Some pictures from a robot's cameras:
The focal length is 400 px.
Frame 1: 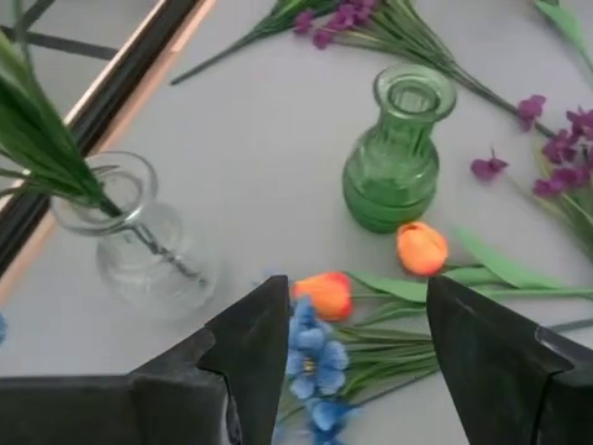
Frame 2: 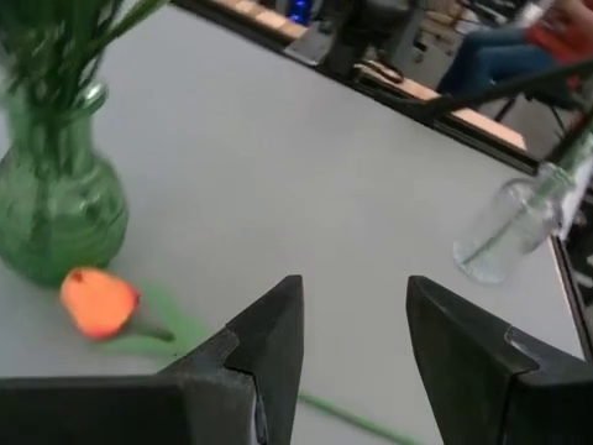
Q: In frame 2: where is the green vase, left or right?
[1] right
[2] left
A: 2
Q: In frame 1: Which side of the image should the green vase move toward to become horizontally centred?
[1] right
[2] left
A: 2
